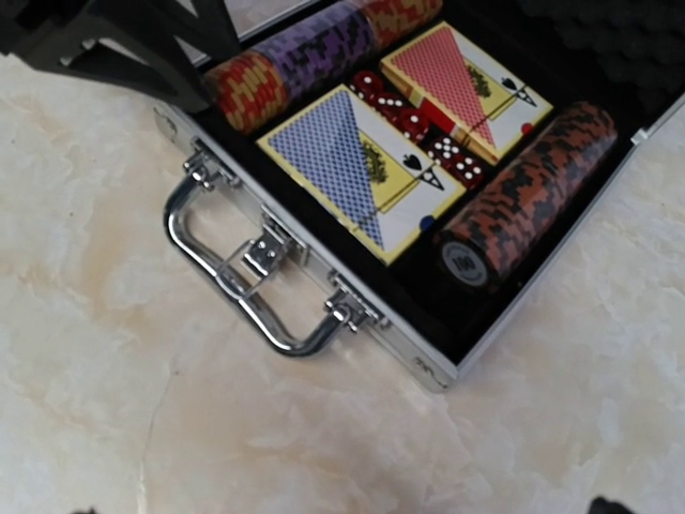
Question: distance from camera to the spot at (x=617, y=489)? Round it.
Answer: 10 inches

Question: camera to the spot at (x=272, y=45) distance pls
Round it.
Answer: 11 inches

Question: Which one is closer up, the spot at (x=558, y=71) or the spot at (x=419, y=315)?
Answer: The spot at (x=419, y=315)

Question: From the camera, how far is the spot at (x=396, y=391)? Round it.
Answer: 10 inches

